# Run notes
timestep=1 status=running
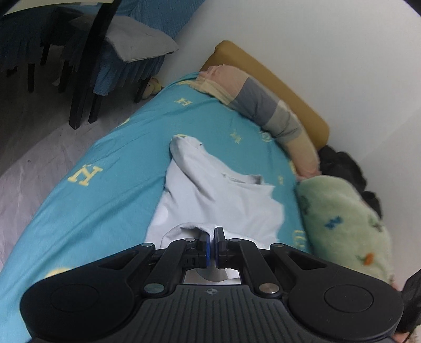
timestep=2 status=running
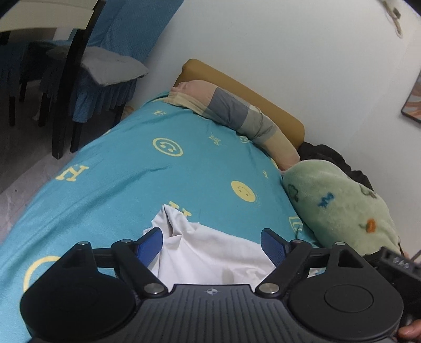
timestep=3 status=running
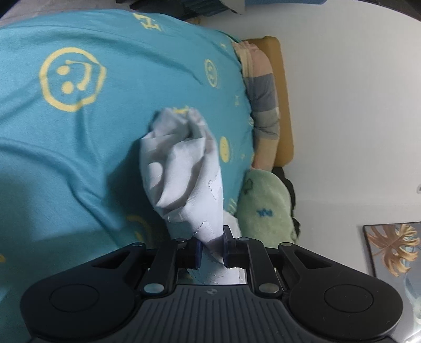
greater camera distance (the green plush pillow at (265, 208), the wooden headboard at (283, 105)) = wooden headboard
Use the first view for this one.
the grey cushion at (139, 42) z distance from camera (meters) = 0.57
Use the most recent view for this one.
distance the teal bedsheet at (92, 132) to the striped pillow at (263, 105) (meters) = 0.77
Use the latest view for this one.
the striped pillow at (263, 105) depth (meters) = 0.79
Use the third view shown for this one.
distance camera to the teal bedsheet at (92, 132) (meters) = 0.15
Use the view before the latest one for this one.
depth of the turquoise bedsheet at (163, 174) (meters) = 0.35
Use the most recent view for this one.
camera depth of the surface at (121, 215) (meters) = 0.19
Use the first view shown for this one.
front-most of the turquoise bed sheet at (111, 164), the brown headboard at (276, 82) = turquoise bed sheet
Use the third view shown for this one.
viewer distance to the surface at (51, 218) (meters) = 0.12
